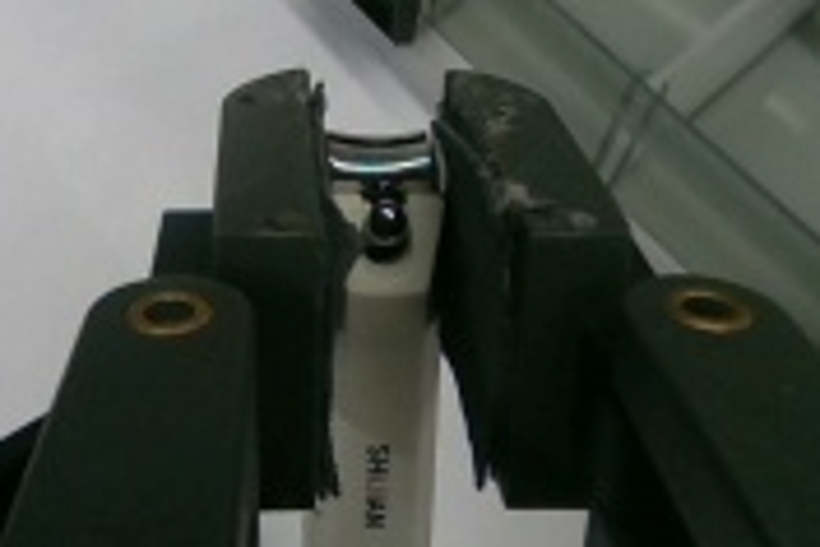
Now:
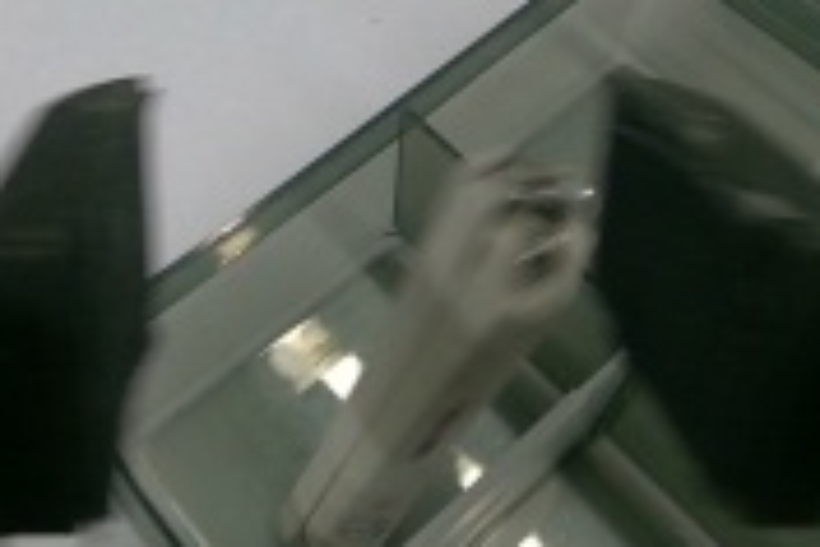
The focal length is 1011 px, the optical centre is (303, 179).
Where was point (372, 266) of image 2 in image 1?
out of view
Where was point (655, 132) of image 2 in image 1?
on the gripper
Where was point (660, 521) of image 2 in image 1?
out of view
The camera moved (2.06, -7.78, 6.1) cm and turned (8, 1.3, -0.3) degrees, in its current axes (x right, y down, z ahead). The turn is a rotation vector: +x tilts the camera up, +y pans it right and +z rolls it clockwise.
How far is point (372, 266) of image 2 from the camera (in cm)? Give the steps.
Match in image 1: out of view, so can't triangulate
Depth by eye: about 17.9 cm
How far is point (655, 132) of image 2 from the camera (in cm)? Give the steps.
Match in image 1: it moves with the camera, so can't triangulate
Depth by eye: about 9.4 cm
